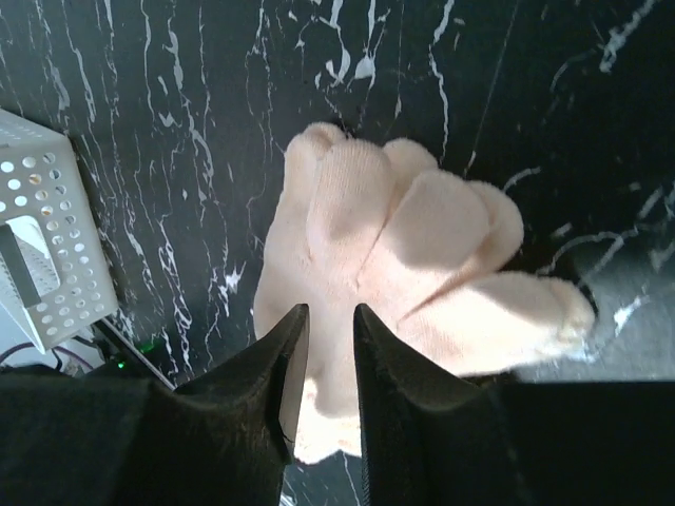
The fingertips would draw even with the white perforated storage basket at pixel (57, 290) after a forward move of 148 millimetres.
The off-center distance of the white perforated storage basket from the gripper centerline is 267 millimetres to the left.
Along the tool axis, the glove sits beyond the tool tip by 32 millimetres.
From the hand's current position, the glove is to the right.
